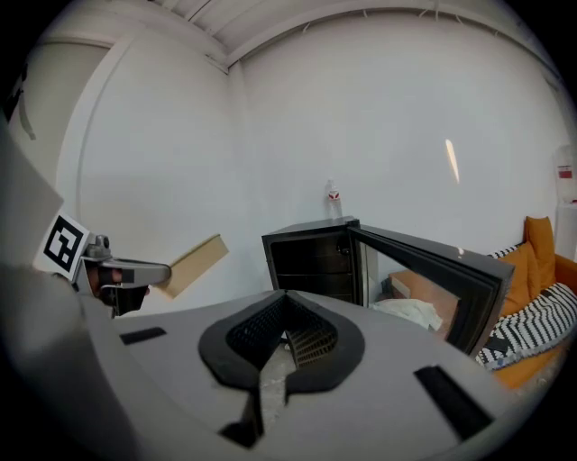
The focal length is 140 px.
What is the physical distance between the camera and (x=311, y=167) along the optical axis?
77.2 cm

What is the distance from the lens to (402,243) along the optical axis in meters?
0.16

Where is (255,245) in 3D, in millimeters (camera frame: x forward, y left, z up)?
(984, 246, -138)

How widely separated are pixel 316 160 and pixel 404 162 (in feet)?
1.62

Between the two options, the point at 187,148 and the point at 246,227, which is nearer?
the point at 187,148

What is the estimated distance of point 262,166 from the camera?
2.912ft

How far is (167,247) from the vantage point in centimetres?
47.9

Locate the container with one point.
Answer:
(195, 264)

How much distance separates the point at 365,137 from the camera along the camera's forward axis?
0.62m

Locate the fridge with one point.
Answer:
[310,256]

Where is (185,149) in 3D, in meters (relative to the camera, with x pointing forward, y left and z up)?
(0.582, 0.570, 0.428)

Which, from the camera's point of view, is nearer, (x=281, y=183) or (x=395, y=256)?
(x=395, y=256)

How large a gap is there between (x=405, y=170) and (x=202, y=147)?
3.842 feet

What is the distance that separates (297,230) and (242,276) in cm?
56.5

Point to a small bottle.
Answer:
(334, 200)

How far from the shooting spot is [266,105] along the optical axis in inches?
31.68

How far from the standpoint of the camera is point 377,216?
26.52 inches

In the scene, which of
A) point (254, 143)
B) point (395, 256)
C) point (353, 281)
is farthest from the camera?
point (254, 143)

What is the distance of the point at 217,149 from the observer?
2.583 feet

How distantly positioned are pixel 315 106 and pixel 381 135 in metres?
0.44
